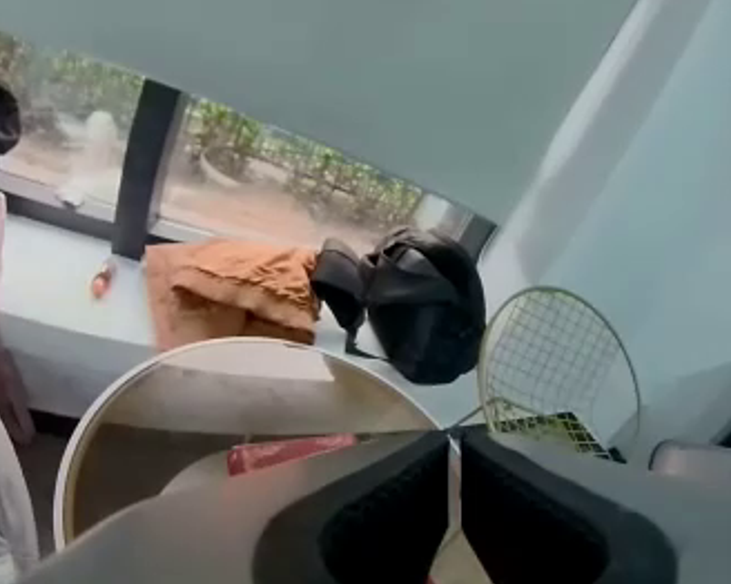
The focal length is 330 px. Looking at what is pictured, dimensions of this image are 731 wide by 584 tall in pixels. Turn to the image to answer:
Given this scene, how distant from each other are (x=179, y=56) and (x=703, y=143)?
137.4cm

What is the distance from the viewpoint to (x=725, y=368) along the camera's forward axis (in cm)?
89.3

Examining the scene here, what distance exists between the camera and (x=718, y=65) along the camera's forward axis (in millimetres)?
492

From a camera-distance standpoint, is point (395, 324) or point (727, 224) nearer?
point (395, 324)

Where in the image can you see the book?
[290,453]

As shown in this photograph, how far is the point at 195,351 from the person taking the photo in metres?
0.566

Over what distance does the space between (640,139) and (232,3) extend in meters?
0.918

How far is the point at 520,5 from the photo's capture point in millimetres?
540

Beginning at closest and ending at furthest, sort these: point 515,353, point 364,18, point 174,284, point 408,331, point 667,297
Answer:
point 364,18 < point 174,284 < point 408,331 < point 515,353 < point 667,297

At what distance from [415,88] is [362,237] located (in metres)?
0.570

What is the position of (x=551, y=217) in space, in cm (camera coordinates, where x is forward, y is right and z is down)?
(79.0, 48.9, -19.9)

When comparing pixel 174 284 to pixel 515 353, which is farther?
pixel 515 353

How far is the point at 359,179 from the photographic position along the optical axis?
100.4 cm

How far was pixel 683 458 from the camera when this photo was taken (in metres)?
0.076

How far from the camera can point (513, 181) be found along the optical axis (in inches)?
32.51

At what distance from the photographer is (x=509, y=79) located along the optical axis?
647 mm

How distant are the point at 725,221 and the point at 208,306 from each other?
1827 millimetres

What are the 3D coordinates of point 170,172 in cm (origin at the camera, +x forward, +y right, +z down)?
(82.2, -51.2, -29.2)
